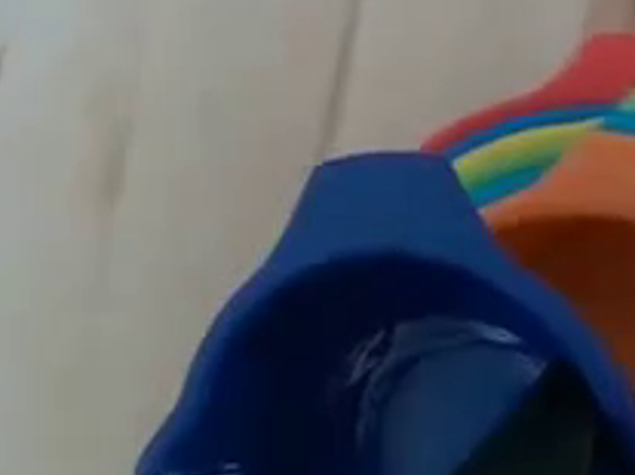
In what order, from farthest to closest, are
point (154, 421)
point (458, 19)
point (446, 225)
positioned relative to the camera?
point (154, 421) → point (458, 19) → point (446, 225)

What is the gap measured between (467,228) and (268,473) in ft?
0.114

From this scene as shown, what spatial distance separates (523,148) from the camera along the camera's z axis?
120 millimetres

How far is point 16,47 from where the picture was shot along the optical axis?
22.1cm

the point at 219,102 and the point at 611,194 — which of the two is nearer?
the point at 611,194

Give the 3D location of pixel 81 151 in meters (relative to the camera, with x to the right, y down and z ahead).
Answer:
(-0.046, -0.017, 0.217)

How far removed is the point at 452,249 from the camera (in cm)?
10.2

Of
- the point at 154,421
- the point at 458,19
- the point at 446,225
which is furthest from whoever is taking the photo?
the point at 154,421

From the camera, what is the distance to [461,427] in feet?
0.368

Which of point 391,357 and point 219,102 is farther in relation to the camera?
point 219,102

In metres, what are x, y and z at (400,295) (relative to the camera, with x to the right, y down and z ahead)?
(0.009, 0.006, 0.109)

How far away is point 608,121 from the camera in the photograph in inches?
4.59

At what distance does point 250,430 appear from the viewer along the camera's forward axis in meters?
0.111

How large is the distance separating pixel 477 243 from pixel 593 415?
23mm

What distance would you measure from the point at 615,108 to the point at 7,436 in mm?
158

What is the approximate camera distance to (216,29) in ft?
0.673

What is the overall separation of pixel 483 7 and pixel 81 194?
91 mm

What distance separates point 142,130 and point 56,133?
1.9cm

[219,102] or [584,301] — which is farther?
[219,102]

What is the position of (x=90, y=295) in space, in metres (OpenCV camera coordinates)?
(-0.045, 0.012, 0.218)

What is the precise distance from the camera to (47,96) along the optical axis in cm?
21.9

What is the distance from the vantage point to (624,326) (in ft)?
0.383

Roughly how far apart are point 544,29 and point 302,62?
48 millimetres
